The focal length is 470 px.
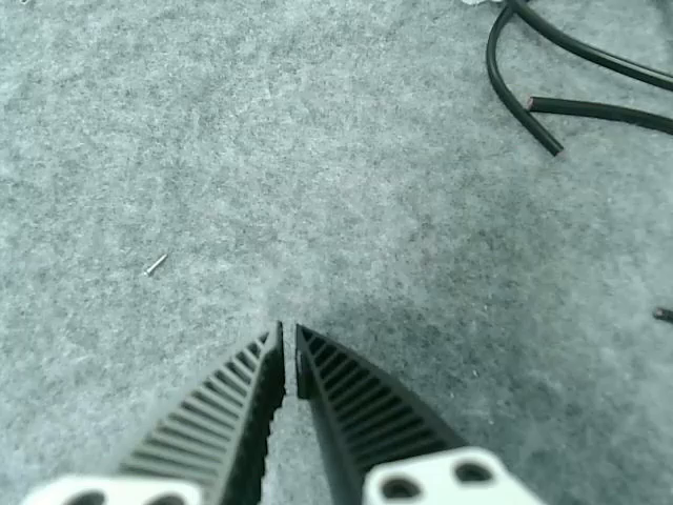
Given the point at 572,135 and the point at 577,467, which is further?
the point at 572,135

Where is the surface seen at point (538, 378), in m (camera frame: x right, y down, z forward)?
(0.064, 0.039, 0.150)

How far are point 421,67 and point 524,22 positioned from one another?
0.046m

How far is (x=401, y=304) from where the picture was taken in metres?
0.158

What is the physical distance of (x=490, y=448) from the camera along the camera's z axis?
144 mm

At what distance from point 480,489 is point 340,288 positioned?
9.5cm

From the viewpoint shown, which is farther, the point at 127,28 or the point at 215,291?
the point at 127,28

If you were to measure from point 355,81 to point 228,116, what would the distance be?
0.050 meters

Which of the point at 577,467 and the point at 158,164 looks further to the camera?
the point at 158,164

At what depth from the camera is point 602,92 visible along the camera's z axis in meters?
0.177

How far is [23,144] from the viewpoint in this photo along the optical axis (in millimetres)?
180

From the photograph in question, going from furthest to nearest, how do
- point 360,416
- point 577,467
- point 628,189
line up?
point 628,189 → point 577,467 → point 360,416

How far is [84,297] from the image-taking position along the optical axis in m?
0.162

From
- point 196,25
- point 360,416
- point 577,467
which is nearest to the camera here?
point 360,416

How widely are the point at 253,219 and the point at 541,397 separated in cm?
11.0

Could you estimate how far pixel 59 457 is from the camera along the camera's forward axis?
0.148 m

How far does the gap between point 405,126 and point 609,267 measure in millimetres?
85

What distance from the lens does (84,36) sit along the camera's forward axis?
0.632 feet

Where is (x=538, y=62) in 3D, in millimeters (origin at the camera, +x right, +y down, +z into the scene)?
(78, -73, 182)

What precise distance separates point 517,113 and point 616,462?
0.120 meters

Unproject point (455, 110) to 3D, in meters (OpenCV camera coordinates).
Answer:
(0.045, -0.053, 0.177)

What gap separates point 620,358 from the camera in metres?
0.151

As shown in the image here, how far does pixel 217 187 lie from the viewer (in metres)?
0.172
